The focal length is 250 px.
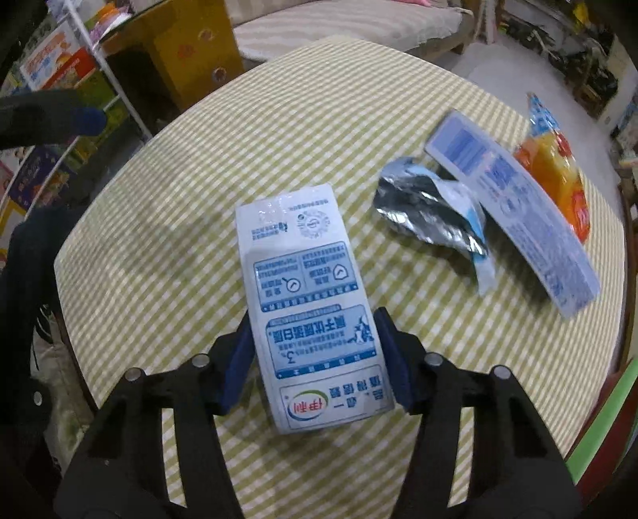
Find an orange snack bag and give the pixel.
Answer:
(558,168)

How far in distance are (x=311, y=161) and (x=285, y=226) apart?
8.9 cm

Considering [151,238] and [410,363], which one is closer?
[410,363]

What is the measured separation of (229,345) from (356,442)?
0.095 m

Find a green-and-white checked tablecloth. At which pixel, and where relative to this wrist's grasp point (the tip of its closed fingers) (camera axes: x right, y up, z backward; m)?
[160, 224], offset (-0.131, 0.058, -0.042)

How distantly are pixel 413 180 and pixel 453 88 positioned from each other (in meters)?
0.217

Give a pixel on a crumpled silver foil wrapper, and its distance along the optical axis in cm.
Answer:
(431, 208), 11.4 cm

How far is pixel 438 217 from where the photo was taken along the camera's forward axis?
112 mm

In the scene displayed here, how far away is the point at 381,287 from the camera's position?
140 millimetres

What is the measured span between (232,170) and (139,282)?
11.7 cm

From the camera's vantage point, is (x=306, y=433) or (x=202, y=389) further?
(x=306, y=433)

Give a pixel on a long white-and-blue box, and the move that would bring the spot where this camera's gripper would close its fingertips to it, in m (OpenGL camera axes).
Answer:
(514, 204), offset (0.112, 0.063, 0.024)

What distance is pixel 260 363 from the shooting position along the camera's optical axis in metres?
0.091

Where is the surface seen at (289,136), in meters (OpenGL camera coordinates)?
(-0.024, 0.097, -0.193)

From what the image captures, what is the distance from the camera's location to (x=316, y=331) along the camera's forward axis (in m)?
0.094

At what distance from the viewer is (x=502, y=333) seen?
0.394ft

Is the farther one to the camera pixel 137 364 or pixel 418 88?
pixel 418 88

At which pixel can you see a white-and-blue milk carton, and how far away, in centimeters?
(307, 296), 10.0 centimeters

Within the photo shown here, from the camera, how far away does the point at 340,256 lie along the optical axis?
10.6 centimetres

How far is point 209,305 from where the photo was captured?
143 mm

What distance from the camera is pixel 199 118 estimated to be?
0.220m

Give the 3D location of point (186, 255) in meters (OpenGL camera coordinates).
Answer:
(-0.094, -0.004, -0.158)
